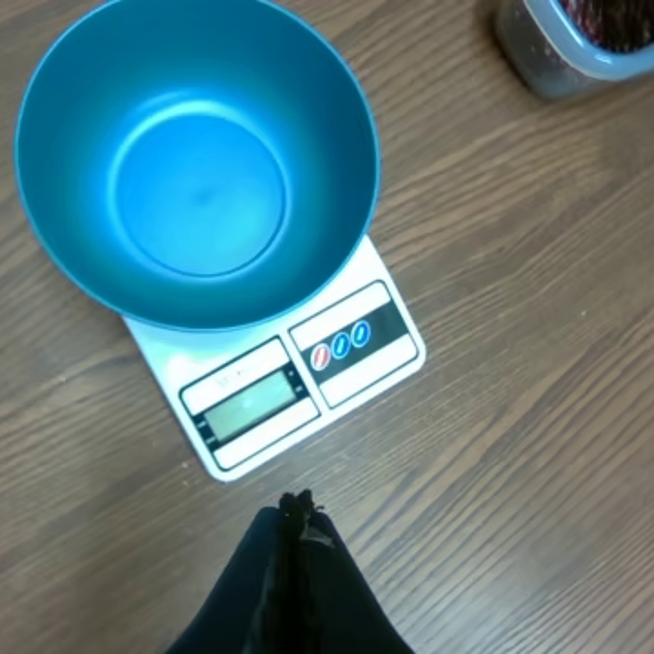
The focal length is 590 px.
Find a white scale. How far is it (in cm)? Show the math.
Pixel: (258, 382)
Edges: (171, 404), (393, 287)
Apparent size = sqrt((393 - 171)^2 + (404 - 287)^2) = 251 px
Real size: about 15.0 cm
Depth = focal length * real size / apparent size = 590 * 15.0 / 251 = 35.3 cm
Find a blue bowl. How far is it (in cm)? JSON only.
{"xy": [198, 138], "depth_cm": 33.8}
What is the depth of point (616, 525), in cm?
39.6
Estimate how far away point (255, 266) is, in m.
0.334
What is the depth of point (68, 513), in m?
0.338
